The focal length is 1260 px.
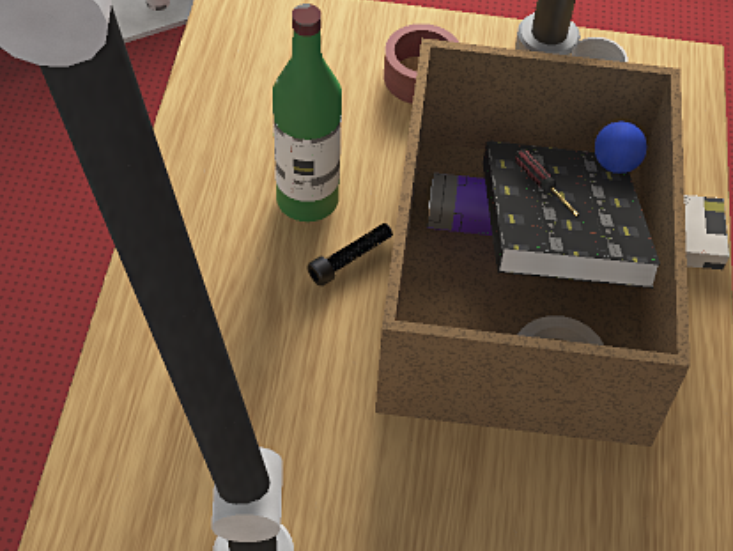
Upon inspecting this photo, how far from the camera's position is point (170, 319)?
0.845 metres

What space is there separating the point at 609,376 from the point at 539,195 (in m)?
0.240

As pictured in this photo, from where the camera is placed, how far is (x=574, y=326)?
140.0 cm

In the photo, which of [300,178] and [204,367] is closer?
[204,367]

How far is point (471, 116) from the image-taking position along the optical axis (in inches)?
60.17

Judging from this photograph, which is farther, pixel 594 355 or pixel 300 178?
pixel 300 178

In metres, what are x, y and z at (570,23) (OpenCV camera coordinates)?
(0.272, -0.335, 1.663)

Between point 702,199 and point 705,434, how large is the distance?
12.07 inches

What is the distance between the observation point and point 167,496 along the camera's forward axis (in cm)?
129.8

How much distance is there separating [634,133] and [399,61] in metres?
0.375

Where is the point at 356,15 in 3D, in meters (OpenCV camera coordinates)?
(-0.013, -0.354, 1.707)

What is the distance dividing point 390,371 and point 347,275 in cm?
20.8

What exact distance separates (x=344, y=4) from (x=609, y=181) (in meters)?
0.498

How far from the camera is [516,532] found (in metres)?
1.288

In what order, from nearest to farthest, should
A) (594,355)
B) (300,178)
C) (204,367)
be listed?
(204,367)
(594,355)
(300,178)

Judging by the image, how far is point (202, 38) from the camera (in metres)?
1.672

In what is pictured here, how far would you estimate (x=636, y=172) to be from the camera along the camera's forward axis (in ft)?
5.125

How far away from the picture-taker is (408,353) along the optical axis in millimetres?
1253

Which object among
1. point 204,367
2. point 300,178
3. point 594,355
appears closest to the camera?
point 204,367

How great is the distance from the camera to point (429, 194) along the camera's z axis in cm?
145.3

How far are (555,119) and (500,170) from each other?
0.458ft

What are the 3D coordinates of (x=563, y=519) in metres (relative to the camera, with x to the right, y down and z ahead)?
(0.204, 0.252, 1.297)
